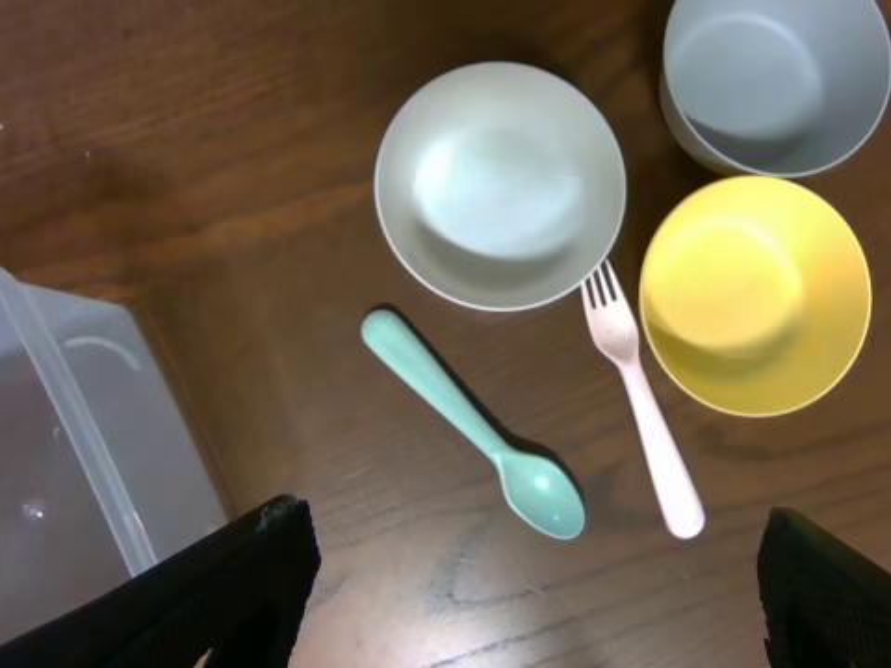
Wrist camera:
For a person facing the camera, which one is on their left, the yellow cup at (754, 295) or the fork at (606, 307)?
A: the fork
B: the yellow cup
B: the yellow cup
If the robot turns its camera a little to the right, does the container at (78, 498) move toward the middle of the view?
A: yes
B: no
B: no
Suppose the picture is mirrored left-to-right. Is the yellow cup at (754, 295) then to the left or right of the fork at (606, 307)?
A: right
B: left
B: left
